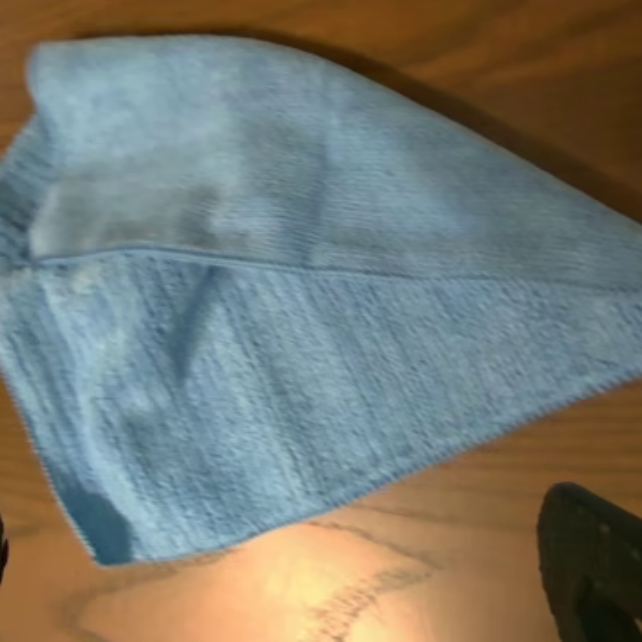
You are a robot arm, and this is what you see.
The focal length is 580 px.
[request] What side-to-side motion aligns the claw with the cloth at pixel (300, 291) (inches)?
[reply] right by 0.6
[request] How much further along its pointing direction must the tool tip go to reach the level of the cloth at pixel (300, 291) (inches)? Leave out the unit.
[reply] 5.8
